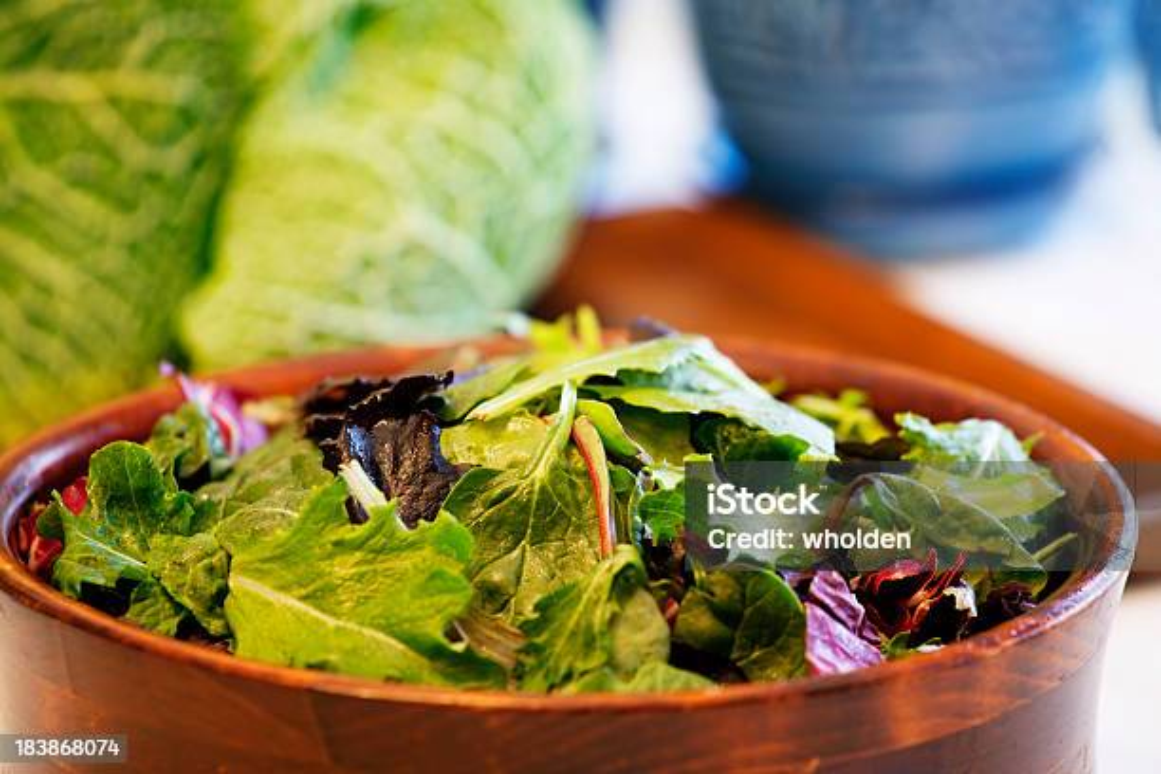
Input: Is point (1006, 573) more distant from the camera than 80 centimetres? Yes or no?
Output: no
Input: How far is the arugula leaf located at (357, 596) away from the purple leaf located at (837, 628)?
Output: 10.7 centimetres
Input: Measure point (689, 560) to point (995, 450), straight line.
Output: 11.4 centimetres
